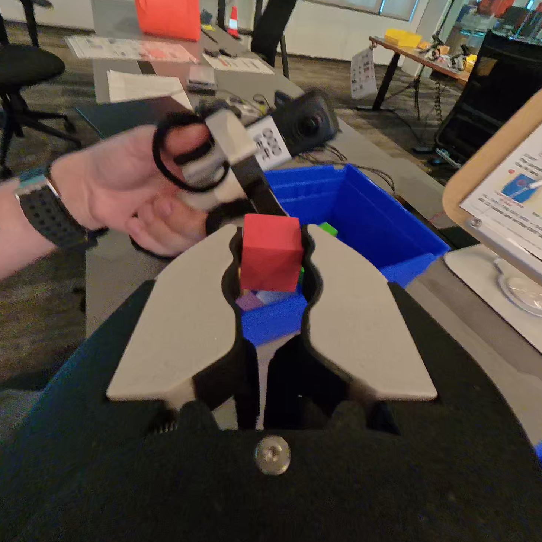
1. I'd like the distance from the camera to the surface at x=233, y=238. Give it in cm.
11.5 cm
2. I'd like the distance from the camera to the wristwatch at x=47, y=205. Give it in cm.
22.6 cm
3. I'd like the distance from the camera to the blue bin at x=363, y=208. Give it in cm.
46.8 cm
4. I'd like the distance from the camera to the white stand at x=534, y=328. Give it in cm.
43.8 cm
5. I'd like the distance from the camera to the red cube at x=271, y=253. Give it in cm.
12.5 cm
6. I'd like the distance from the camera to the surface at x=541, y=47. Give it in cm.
136.6 cm
